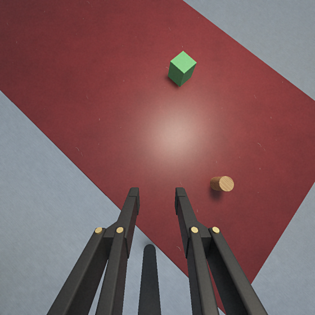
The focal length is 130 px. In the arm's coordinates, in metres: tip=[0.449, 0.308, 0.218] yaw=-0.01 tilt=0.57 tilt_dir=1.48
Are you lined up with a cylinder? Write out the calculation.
Cylinder: at (221, 183)
Spot straight below the gripper: (153, 189)
Offset right in the image ≈ 0.143 m
Offset up in the image ≈ 0.013 m
Image right, in the arm's axes = (cos(yaw), sin(yaw)) = (cos(-0.01), sin(-0.01)) = (1.000, -0.010)
Image up, in the arm's axes = (-sin(yaw), cos(yaw)) = (0.010, 1.000)
Move = offset right × image right + offset up × image up = 0.143 × (1.000, -0.010) + 0.013 × (0.010, 1.000) = (0.143, 0.012) m
Goal = tip + move = (0.449, 0.308) + (0.143, 0.012) = (0.592, 0.320) m
Length of the move = √(0.143² + 0.012²) = 0.144 m
Lined up (within 0.02 m)? 0.144 ≥ 0.02, so no
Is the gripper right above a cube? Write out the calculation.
Cube: at (181, 69)
Spot straight below the gripper: (153, 189)
Offset right in the image ≈ 0.066 m
Offset up in the image ≈ 0.289 m
Image right, in the arm's axes = (cos(yaw), sin(yaw)) = (cos(-0.01), sin(-0.01)) = (1.000, -0.010)
Image up, in the arm's axes = (-sin(yaw), cos(yaw)) = (0.010, 1.000)
Move = offset right × image right + offset up × image up = 0.066 × (1.000, -0.010) + 0.289 × (0.010, 1.000) = (0.069, 0.288) m
Goal = tip + move = (0.449, 0.308) + (0.069, 0.288) = (0.518, 0.596) m
Length of the move = √(0.069² + 0.288²) = 0.296 m
Lined up (within 0.02 m)? 0.296 ≥ 0.02, so no
